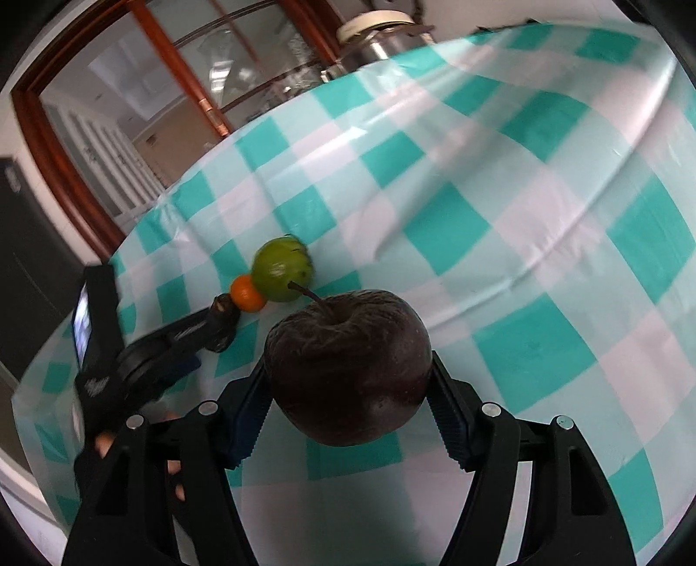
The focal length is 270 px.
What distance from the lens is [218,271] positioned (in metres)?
0.312

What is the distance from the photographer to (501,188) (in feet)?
0.474

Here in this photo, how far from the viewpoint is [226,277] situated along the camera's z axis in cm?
30.9

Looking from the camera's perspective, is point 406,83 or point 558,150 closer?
point 558,150

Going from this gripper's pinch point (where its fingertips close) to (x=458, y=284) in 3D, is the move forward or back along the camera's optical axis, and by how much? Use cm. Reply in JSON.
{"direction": "forward", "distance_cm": 4.3}

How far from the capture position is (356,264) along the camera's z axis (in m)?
0.245

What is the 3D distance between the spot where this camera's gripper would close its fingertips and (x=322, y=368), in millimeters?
47

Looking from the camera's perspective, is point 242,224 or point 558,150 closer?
point 558,150

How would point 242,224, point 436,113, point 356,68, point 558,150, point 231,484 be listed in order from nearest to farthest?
point 558,150, point 231,484, point 436,113, point 242,224, point 356,68

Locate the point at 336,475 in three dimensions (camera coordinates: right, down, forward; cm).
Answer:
(-0.7, 10.2, 12.0)

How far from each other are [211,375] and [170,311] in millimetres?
145

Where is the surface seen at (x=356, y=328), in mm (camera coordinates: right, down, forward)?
(2, 14, 93)

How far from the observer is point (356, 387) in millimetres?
83

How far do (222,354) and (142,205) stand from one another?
2.110 m

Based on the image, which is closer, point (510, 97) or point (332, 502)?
point (332, 502)

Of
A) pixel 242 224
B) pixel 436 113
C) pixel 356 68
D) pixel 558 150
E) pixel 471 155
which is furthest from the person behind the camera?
pixel 356 68

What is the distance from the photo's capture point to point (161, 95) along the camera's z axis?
7.825 feet

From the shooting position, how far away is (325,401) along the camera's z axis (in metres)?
0.084

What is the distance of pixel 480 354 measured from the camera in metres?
0.132

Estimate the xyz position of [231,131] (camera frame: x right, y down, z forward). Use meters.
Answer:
(-0.545, -0.721, 0.987)

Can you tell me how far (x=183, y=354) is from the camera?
0.149 metres

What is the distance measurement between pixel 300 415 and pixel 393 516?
0.073 m

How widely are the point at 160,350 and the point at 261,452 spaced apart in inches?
3.71

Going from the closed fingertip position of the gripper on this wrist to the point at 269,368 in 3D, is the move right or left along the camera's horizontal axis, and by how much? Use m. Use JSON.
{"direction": "left", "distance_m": 0.031}

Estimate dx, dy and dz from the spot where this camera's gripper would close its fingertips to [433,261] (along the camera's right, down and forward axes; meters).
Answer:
(0.061, -0.057, 0.065)

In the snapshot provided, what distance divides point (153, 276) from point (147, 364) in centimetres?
26.9

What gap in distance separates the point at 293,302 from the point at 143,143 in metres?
4.597
